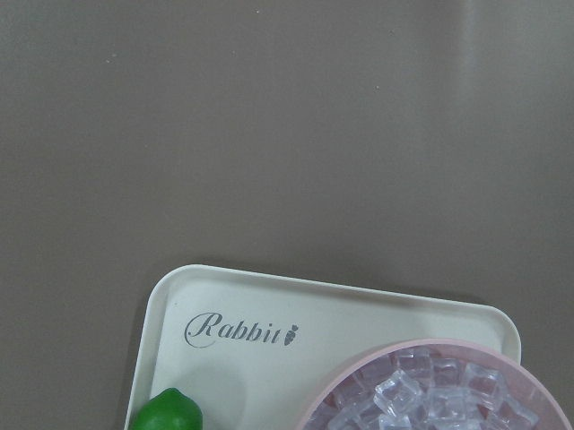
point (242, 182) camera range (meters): 0.346
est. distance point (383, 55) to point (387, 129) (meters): 0.069
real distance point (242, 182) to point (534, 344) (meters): 0.295
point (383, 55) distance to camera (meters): 0.381
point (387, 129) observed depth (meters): 0.373
